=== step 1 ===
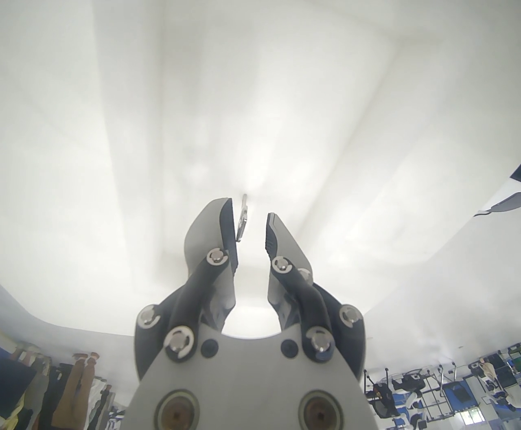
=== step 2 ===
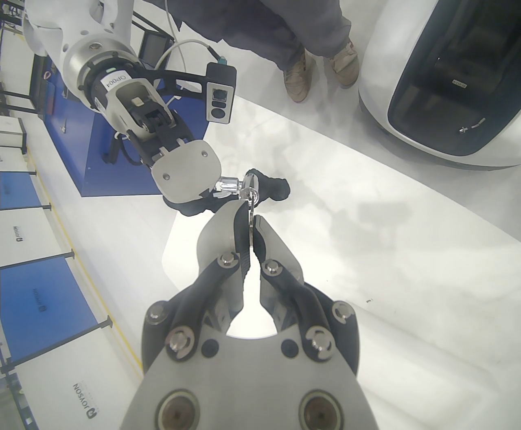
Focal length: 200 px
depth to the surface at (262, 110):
41.7 centimetres.
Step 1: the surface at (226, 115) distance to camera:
13.2 centimetres.
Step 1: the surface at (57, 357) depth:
262.6 centimetres.
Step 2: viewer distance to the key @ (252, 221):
12.8 centimetres.
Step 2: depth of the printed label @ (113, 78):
17.1 centimetres.
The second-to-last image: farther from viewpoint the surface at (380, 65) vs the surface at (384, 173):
The surface at (384, 173).
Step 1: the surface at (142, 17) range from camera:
9.8 centimetres.
